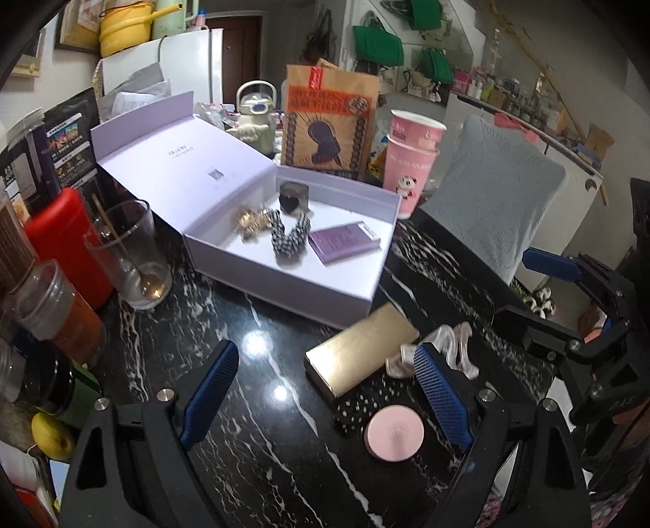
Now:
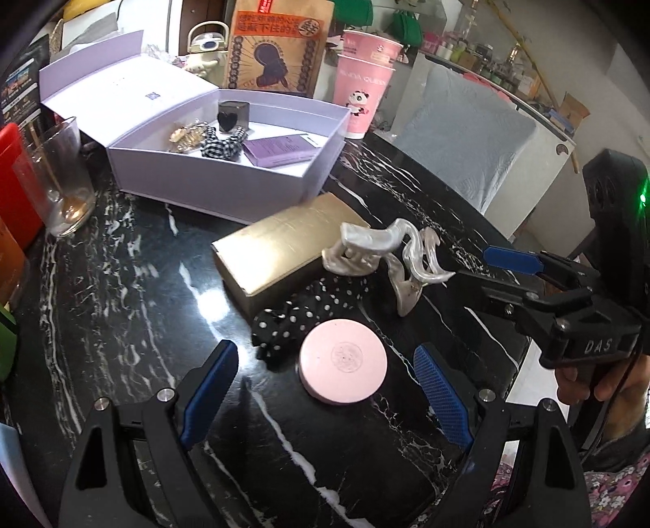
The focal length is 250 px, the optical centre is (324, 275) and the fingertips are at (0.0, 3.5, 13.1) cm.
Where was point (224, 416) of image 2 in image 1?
[308, 468]
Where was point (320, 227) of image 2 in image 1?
[383, 340]
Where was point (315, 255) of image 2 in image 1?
[381, 363]
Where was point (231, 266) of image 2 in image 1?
[321, 372]
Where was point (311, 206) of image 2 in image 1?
[376, 320]
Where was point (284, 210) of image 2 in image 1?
[355, 324]
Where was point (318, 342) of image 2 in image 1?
[379, 422]
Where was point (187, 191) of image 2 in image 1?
[265, 286]
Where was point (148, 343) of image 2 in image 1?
[248, 418]
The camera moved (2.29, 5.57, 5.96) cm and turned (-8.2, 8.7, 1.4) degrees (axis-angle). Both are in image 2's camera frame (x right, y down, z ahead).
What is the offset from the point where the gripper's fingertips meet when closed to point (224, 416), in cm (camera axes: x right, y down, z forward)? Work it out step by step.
Match in image 1: (308, 468)
Lens distortion: too large to triangulate
Estimated depth ≈ 11.8 cm
Right of the camera ≈ -5.7 cm
Down from the camera ≈ 8.1 cm
From the fingertips = (right, down, depth) - fingertips = (-5.7, 8.1, 11.8) - (0.0, 3.5, 13.1) = (-5.7, 4.6, -1.3) cm
Between the fingers? no
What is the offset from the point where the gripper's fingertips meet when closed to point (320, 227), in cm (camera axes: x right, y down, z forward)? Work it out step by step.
Match in image 1: (383, 340)
Lens distortion: small
Corrected for the turn = (383, 340) rotated by (8.2, -8.7, -1.4) degrees = (344, 301)
Disparity in y = 301 - 227 = 74 px
Pixels from centre = 301 - 275 = 26 px
Depth = (focal length × move down - pixels from centre × move ahead) / disparity = (250 × 5.57 - 26 × 5.96) / 74 = (1392.5 - 154.96) / 74 = 1237.54 / 74 = 16.7 cm
Right of the camera = (x - centre x) × depth / focal length = (320 - 324) × 16.7 / 250 = -0.3 cm
Down from the camera = (y - centre y) × depth / focal length = (227 - 275) × 16.7 / 250 = -3.2 cm
From the fingertips = (right, down, depth) - fingertips = (-0.3, -3.2, 16.7) - (0.0, 3.5, 13.1) = (-0.3, -6.7, 3.6) cm
Between the fingers? no
